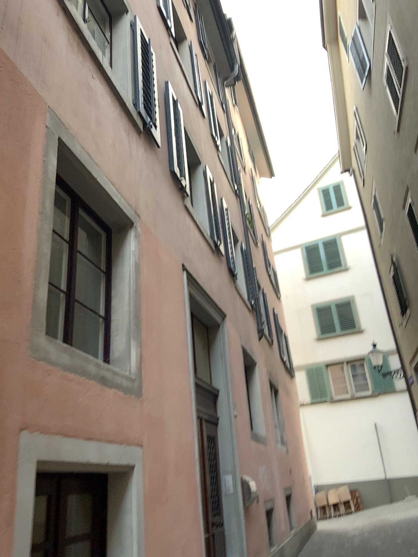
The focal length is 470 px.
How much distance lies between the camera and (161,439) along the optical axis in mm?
3461

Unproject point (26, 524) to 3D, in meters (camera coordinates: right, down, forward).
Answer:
(-0.75, 1.01, 1.91)

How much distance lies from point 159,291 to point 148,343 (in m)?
0.58

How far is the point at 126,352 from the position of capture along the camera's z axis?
3.29 meters

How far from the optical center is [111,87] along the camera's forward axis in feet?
12.6

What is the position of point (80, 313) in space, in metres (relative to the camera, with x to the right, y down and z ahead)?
(-0.99, 0.28, 3.58)

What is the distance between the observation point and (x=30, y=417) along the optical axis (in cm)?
204

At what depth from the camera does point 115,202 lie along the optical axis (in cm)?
347

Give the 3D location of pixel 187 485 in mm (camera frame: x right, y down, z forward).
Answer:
(-183, 1689, 3791)

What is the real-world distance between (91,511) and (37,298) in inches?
52.8

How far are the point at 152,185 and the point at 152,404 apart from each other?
2080 mm

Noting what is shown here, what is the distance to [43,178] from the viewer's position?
2.51 meters

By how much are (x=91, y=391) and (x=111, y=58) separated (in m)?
3.34

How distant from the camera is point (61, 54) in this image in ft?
9.83

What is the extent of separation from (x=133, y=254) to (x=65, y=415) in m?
1.62

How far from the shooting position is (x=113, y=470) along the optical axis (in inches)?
107

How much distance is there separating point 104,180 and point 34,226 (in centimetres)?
102

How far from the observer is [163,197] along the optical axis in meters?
4.70
